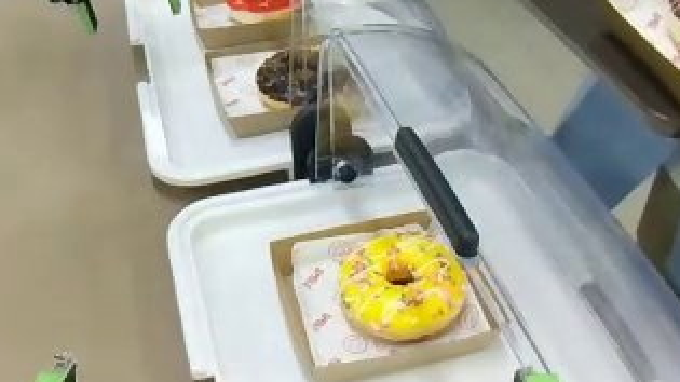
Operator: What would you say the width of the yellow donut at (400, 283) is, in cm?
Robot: 8.9 centimetres
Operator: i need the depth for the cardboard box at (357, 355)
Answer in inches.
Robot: 21.3 inches
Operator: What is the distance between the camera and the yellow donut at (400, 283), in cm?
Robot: 56.4 centimetres
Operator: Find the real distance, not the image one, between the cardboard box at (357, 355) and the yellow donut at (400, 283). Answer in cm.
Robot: 6.3 centimetres
